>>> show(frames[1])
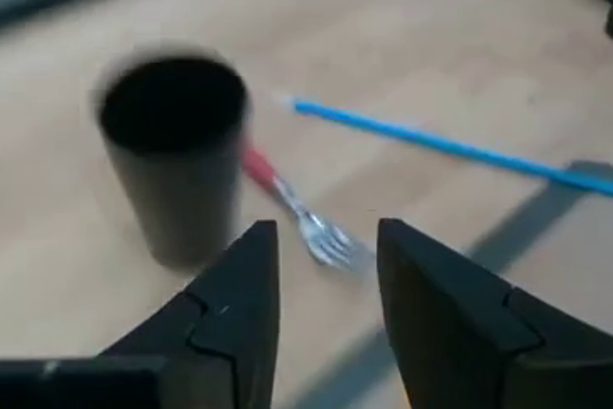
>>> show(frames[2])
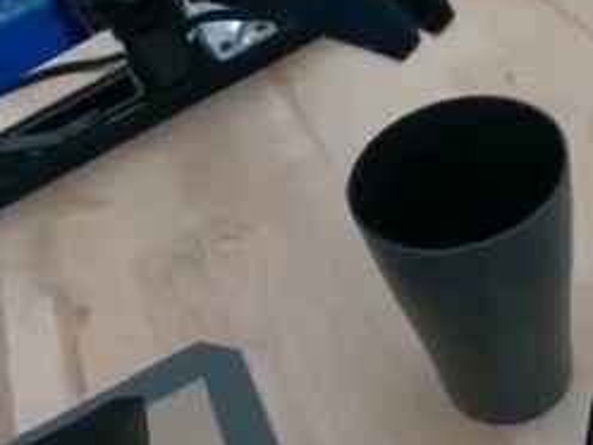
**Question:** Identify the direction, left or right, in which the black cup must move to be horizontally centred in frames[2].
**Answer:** left

